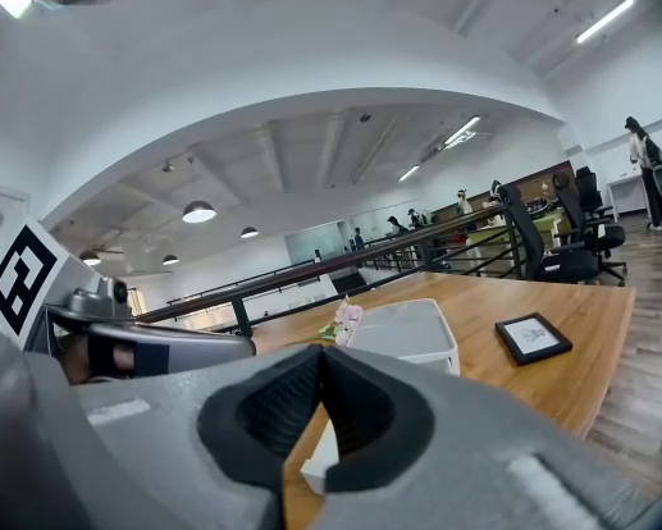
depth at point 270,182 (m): 4.59
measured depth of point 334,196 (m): 5.55
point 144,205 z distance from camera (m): 3.09
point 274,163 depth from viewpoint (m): 3.80
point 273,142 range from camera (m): 3.24
